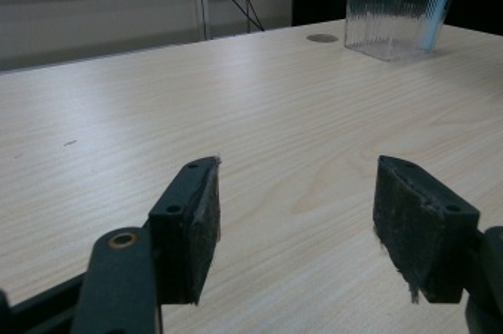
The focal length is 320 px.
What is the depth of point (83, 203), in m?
0.186
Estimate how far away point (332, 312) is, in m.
0.135
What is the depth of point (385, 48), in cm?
39.5
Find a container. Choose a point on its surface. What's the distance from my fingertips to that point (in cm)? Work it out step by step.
Where the fingertips would meet: pixel (299, 177), depth: about 11.4 cm
Container: pixel (394, 15), depth: about 36.9 cm
Forward = object depth - fingertip depth = 36.9 - 11.4 = 25.5 cm
Right of the fingertips: about 13.1 cm
Down from the fingertips: about -17.1 cm
Total distance = sqrt(forward^2 + right^2 + down^2) = sqrt(25.5^2 + 13.1^2 + (-17.1)^2) = 33.4 cm
